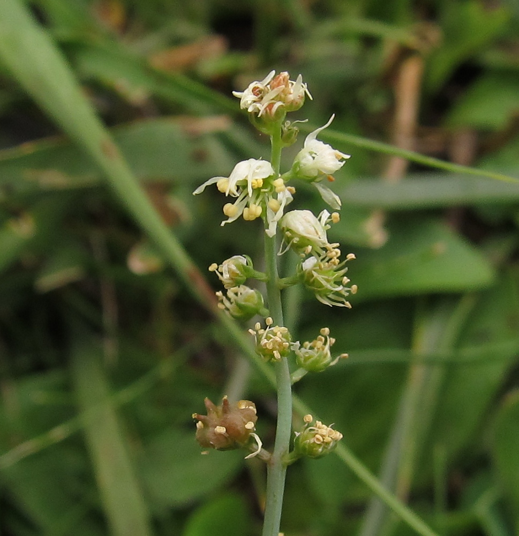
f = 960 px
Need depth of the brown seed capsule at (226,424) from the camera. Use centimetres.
7.2
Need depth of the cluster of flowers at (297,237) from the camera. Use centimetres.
7.0
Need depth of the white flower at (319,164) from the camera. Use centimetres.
7.1
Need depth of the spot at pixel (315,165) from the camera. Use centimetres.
7.1
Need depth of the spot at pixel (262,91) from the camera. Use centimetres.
7.1
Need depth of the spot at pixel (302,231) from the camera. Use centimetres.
7.0
